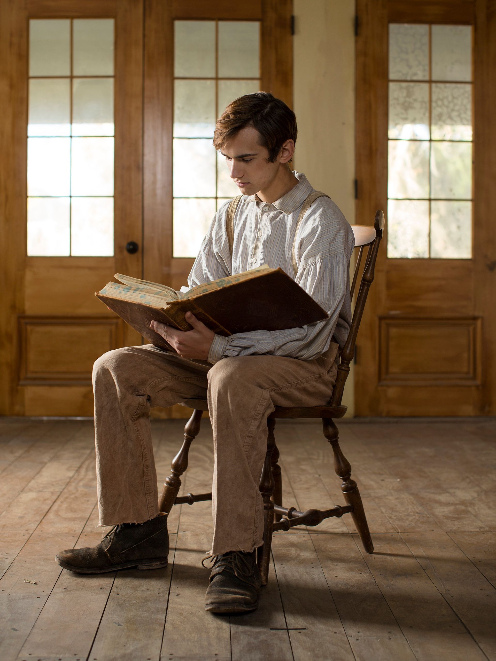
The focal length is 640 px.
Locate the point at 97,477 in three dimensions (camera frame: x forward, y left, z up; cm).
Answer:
(157, 37, -36)

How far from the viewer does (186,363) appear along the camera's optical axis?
64.7 inches

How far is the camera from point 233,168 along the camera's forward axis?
165 centimetres

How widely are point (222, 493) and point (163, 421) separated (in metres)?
2.16

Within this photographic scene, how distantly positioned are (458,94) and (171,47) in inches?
63.6

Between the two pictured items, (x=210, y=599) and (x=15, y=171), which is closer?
(x=210, y=599)

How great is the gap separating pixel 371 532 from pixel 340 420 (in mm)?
1662

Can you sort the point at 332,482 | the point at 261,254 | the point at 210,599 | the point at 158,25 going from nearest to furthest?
1. the point at 210,599
2. the point at 261,254
3. the point at 332,482
4. the point at 158,25

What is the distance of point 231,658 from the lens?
118 cm

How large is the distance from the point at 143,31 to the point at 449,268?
6.98 feet

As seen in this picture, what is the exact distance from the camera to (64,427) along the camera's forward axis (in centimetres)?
336

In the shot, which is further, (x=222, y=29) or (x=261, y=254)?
(x=222, y=29)

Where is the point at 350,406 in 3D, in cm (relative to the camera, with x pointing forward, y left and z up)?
(360, -57, -42)

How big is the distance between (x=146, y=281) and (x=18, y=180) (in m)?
2.37

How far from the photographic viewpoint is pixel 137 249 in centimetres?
354

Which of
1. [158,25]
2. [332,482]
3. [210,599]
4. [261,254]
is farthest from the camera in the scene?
[158,25]

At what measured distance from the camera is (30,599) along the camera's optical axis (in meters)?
1.42

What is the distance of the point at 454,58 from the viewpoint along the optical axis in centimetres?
360

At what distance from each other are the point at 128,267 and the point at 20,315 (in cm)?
65

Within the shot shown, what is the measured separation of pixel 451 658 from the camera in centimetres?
119

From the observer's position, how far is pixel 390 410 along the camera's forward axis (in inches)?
142

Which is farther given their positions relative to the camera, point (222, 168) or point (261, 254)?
point (222, 168)

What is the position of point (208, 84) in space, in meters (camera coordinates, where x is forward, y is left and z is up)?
(3.54, 0.22, 1.35)
